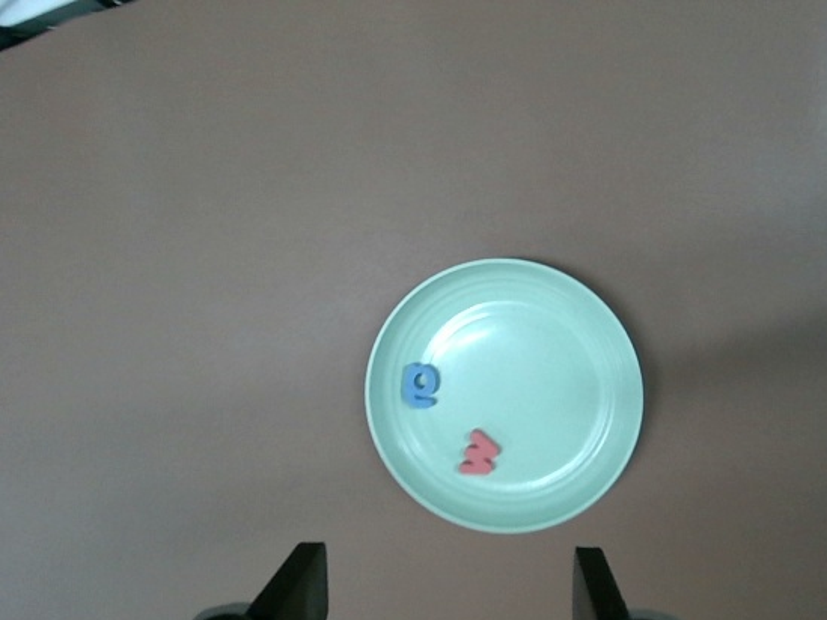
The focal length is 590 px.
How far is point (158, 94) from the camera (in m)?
0.447
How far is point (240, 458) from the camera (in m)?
0.483
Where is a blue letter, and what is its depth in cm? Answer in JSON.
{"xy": [422, 385], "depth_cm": 44.6}
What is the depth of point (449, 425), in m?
0.448
